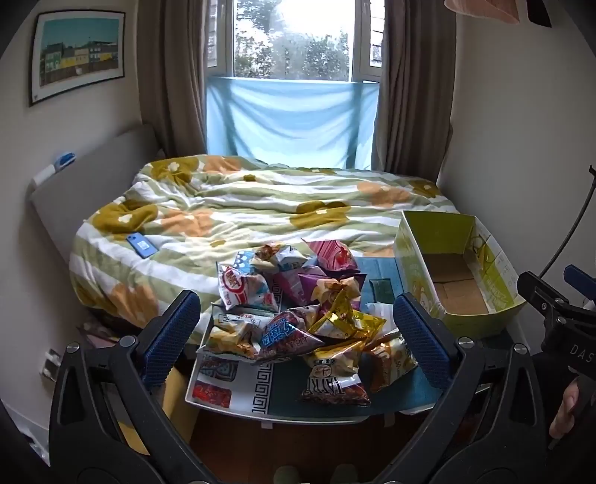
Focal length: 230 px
<question>In this photo, does the surface at <321, 104> lie less than 1.1 m from the point the shot was taken from?
[A] Yes [B] No</question>
<answer>[B]</answer>
<question>Between the surface at <204, 398> and the surface at <279, 203>, what's closest to the camera?
[A] the surface at <279, 203> [B] the surface at <204, 398></question>
<answer>[B]</answer>
<question>Find the distance between the surface at <323, 94> and the surface at <342, 76>.
[A] 0.43 m [B] 0.21 m [C] 0.10 m [D] 0.05 m</question>
<answer>[B]</answer>
